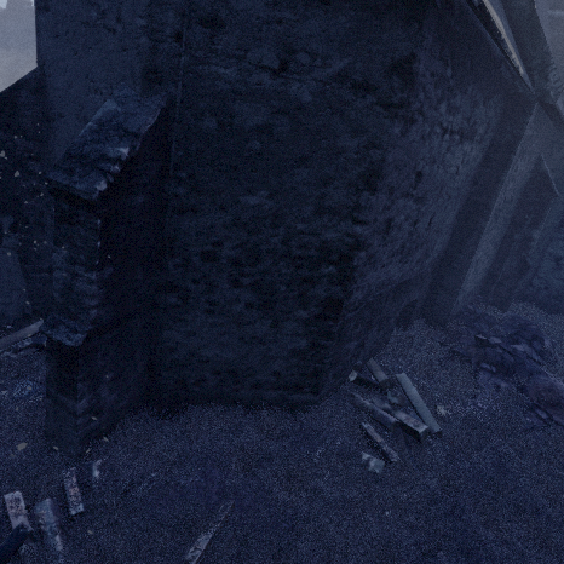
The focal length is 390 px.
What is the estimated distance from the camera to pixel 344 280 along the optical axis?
629 cm

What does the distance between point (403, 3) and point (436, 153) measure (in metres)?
2.84

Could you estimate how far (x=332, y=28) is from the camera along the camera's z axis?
15.5ft

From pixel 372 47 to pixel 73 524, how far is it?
23.2 feet

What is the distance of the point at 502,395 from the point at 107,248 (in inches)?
341

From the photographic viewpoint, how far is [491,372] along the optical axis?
30.9 ft

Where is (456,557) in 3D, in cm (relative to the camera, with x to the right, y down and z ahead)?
(252, 394, 537)

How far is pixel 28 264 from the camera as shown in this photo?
7.46 m

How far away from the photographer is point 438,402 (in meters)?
8.37

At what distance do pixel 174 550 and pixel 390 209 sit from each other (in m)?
5.69

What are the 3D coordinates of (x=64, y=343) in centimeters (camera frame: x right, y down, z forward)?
(-259, 74, 493)

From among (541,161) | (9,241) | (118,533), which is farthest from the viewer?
(541,161)

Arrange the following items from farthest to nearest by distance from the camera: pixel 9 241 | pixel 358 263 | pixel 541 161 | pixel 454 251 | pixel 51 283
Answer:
pixel 541 161
pixel 454 251
pixel 51 283
pixel 9 241
pixel 358 263

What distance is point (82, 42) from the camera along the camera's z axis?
5.46 metres

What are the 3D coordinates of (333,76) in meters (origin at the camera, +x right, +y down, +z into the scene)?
(0.69, -2.67, 4.97)

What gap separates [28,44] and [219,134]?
42.6 metres

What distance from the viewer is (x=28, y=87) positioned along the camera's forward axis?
6.32 metres

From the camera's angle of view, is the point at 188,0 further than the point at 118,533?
No

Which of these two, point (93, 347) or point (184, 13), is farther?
point (93, 347)

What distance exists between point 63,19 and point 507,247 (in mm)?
13922

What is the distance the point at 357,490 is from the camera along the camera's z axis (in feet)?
19.1

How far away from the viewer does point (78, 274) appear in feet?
15.9

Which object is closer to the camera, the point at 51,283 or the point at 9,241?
the point at 9,241
